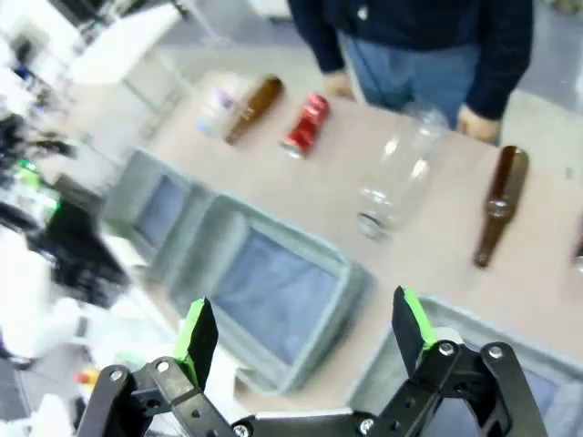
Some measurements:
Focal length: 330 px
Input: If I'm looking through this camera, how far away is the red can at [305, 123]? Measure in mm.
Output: It's roughly 613 mm from the lens.
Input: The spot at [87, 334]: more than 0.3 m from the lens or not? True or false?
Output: true
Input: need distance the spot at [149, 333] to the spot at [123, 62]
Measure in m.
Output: It's about 1.224 m.
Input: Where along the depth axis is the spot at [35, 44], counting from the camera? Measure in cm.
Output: That's 269.4 cm.
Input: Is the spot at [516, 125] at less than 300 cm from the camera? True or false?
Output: true
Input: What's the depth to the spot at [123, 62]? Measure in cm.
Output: It's 124.5 cm away.
